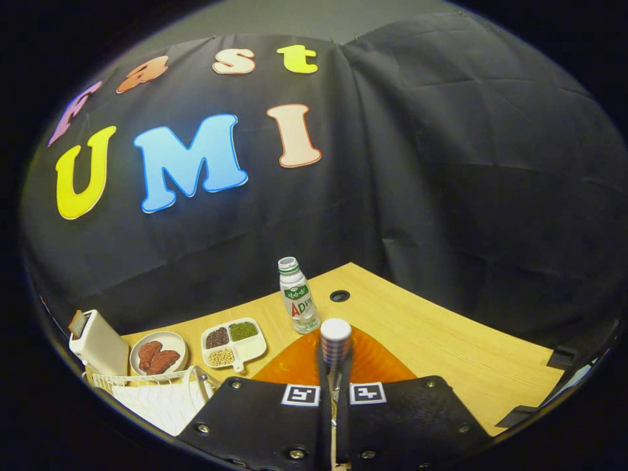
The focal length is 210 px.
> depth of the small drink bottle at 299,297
39.1 centimetres
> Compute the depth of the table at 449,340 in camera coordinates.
31.5 centimetres
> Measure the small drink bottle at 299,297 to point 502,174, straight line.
67.9 centimetres
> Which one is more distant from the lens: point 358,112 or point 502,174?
Point 358,112
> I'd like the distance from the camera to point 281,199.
75.3 centimetres
